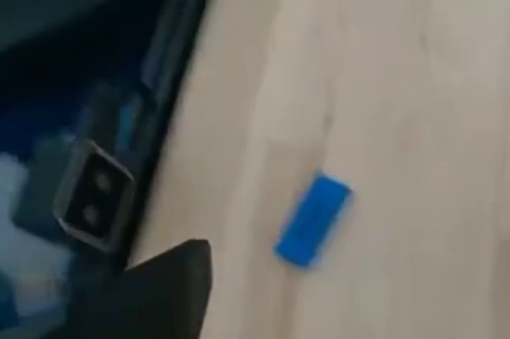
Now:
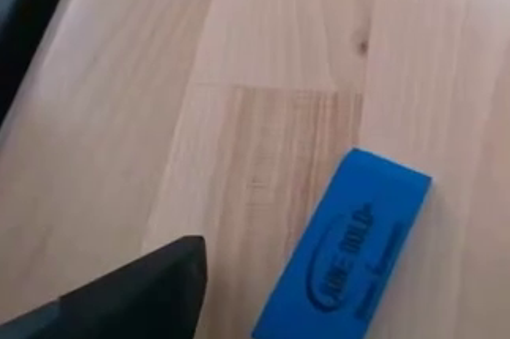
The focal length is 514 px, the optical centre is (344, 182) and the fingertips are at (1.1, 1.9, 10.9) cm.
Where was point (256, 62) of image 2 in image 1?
[278, 126]
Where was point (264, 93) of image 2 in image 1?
[281, 146]
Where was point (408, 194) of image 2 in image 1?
[338, 196]
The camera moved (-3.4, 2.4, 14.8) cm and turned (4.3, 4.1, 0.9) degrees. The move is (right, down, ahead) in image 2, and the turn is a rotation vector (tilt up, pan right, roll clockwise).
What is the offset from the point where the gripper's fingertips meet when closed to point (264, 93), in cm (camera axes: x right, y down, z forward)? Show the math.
Match in image 1: (281, 146)
Lens distortion: small
Corrected for the turn = (281, 146) rotated by (-4.3, -4.1, -0.9) degrees = (243, 186)
Disparity in y = 186 - 93 = 93 px
Pixels from centre = 186 - 182 = 4 px
Depth = (focal length · move down - pixels from centre · move ahead) / disparity = (514 · 2.4 - 4 · 14.8) / 93 = (1233.6 - 59.2) / 93 = 1174.4 / 93 = 12.6 cm
Right of the camera = (x - centre x) · depth / focal length = (264 - 344) · 12.6 / 514 = -2.0 cm
Down from the camera = (y - centre y) · depth / focal length = (93 - 182) · 12.6 / 514 = -2.2 cm
From the fingertips = (right, down, depth) - fingertips = (-2.0, -2.2, 12.6) - (1.1, 1.9, 10.9) = (-3.1, -4.1, 1.7) cm
If I closed now, would that point be between the fingertips? no
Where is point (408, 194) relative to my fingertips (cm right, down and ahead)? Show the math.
Match in image 1: (338, 196)
Lens distortion: small
Corrected for the turn = (338, 196) rotated by (-4.3, -4.1, -0.9) degrees = (302, 235)
Disparity in x = 302 - 408 = -106 px
Pixels from centre = 302 - 344 = -42 px
Depth = (focal length · move right - pixels from centre · move ahead) / disparity = (514 · (-3.4) - (-42) · 14.8) / (-106) = (-1747.6 - (-621.6)) / (-106) = -1126 / (-106) = 10.6 cm
Right of the camera = (x - centre x) · depth / focal length = (408 - 344) · 10.6 / 514 = 1.3 cm
Down from the camera = (y - centre y) · depth / focal length = (194 - 182) · 10.6 / 514 = 0.2 cm
From the fingertips = (right, down, depth) - fingertips = (1.3, 0.2, 10.6) - (1.1, 1.9, 10.9) = (0.2, -1.7, -0.3) cm
If I closed now, would that point be between the fingertips? maybe
